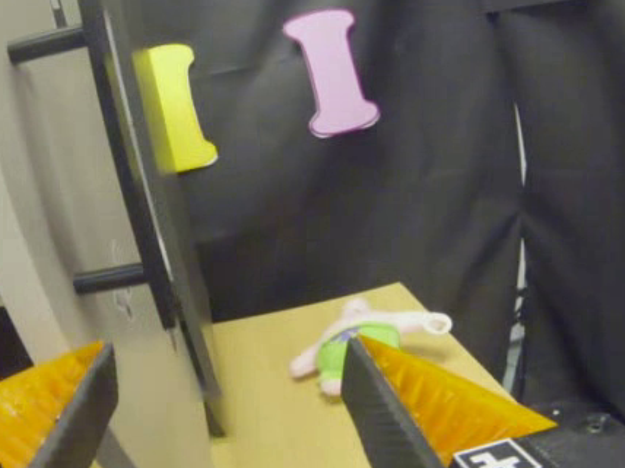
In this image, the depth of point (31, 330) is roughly 11.9cm.
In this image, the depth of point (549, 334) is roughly 110.2cm.
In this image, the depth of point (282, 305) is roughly 98.2cm.
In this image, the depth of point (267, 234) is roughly 92.2cm.
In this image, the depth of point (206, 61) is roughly 81.1cm.
